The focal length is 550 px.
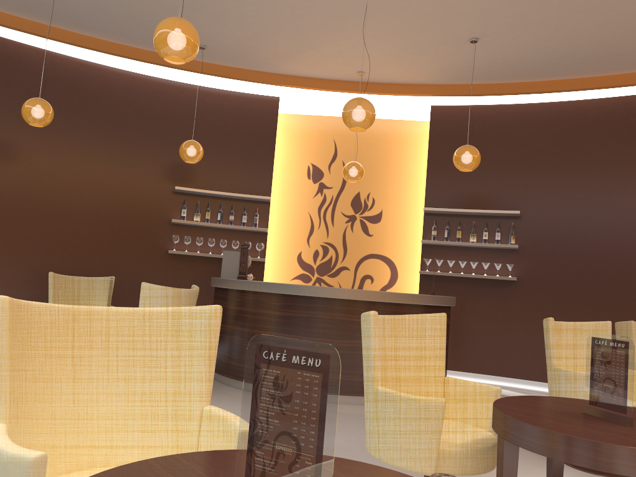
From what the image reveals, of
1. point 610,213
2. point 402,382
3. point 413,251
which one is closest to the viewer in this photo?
point 402,382

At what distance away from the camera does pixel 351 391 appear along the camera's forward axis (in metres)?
5.24

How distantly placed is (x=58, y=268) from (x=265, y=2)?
4.15 m

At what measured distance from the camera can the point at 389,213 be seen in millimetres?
8567

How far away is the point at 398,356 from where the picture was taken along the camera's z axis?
9.73 feet

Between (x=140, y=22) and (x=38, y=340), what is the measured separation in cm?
569

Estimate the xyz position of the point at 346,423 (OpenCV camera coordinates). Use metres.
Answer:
(0.23, 1.52, 4.54)

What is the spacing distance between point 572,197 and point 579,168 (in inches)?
15.3

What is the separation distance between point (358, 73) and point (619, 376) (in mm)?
5985

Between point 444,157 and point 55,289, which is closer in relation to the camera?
point 55,289

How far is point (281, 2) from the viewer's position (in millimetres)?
5722

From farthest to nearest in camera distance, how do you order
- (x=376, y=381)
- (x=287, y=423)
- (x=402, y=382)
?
(x=402, y=382)
(x=376, y=381)
(x=287, y=423)

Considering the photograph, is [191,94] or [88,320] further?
[191,94]

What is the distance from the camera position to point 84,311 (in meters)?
1.84

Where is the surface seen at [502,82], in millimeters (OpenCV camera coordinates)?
(2472, -2089, 7367)

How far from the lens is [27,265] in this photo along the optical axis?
22.4 feet

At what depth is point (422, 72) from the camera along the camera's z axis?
725cm

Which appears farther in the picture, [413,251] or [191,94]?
[413,251]

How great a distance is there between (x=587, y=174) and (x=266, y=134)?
4365 mm

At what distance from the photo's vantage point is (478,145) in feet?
25.2

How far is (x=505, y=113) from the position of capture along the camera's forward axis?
7600 millimetres

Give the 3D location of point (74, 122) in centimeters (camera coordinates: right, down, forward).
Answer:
(-317, -150, 715)

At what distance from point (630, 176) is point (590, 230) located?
80cm
